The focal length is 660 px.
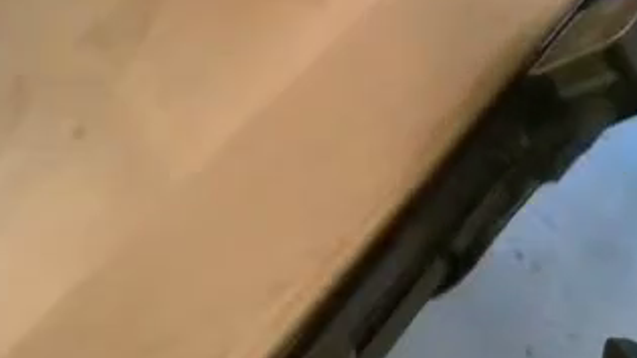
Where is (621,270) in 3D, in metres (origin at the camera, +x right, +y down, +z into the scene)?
(0.646, 0.192, 1.313)

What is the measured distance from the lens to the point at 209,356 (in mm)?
185

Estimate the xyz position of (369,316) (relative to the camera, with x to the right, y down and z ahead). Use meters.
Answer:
(0.016, 0.043, 0.200)

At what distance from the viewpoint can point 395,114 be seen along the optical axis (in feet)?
0.74

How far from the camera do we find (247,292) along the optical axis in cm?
19.3

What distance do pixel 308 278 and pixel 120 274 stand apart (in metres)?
0.05

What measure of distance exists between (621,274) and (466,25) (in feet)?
4.08

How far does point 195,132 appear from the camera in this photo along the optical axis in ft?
0.65

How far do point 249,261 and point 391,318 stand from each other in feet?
0.16

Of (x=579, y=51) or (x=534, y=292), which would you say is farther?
(x=534, y=292)

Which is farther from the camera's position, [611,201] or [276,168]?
[611,201]

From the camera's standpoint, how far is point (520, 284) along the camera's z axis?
120.7 cm

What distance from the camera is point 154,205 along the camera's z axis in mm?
189

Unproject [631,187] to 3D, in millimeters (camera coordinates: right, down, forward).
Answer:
(691, 16, 1373)

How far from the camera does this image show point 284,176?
206 millimetres

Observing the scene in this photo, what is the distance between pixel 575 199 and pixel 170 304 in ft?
4.12

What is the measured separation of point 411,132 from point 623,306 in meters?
1.26

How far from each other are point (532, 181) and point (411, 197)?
41 mm

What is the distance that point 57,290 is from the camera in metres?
0.17

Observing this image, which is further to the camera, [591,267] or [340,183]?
[591,267]

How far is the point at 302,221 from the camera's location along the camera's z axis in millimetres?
205
